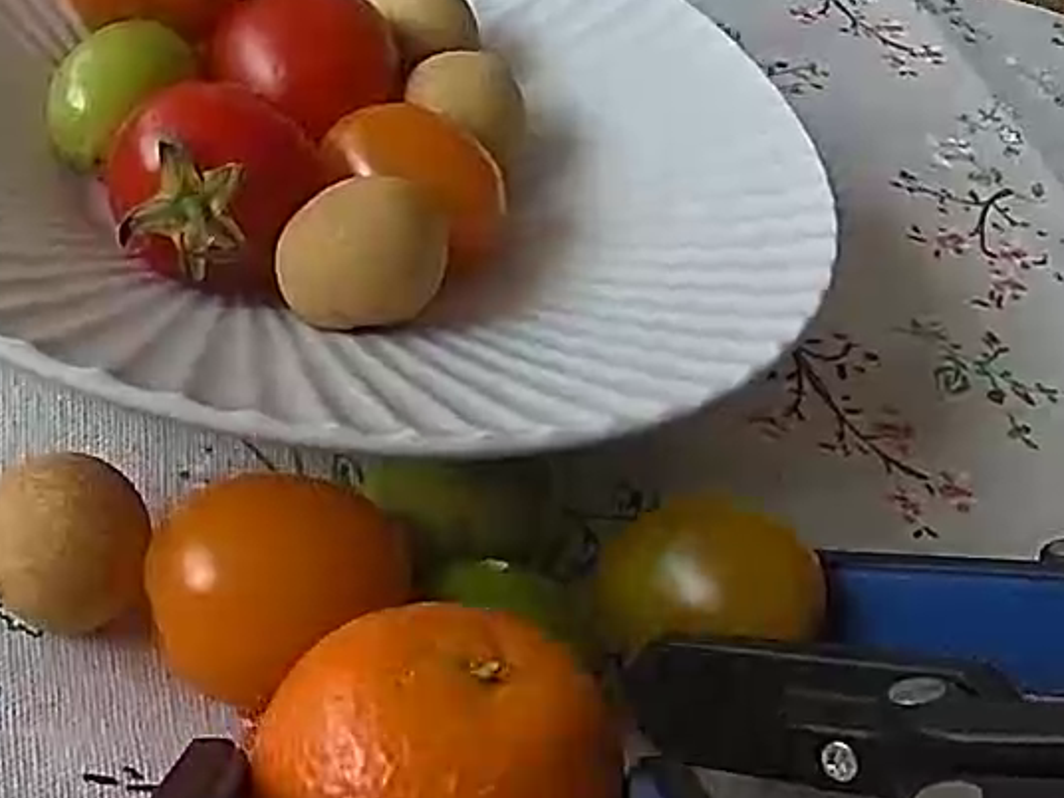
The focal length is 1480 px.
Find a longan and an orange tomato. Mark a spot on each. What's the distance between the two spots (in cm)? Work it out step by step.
Longan: at (64, 538), depth ≈ 19.1 cm
Orange tomato: at (272, 584), depth ≈ 18.9 cm
Offset across the image ≈ 2.8 cm
Depth offset = 19.1 - 18.9 = 0.2 cm
Total distance = √(offset across the image² + depth offset²) = √(2.8² + 0.2²) = 2.8 cm
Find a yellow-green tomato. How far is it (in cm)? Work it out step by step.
Pixel: (709, 578)
Edge pixels: (591, 580), (821, 565)
Size in the image = √((821 - 591)² + (580 - 565)²) = 230 px
Physical size ≈ 3.3 cm
Depth = focal length · physical size / size in the image = 1480 · 3.3 / 230 = 21.2 cm
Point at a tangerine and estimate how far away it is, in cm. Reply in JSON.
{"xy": [435, 787], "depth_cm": 13.6}
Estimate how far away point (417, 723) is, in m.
0.139
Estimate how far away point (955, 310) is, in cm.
33.9
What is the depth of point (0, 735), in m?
0.190
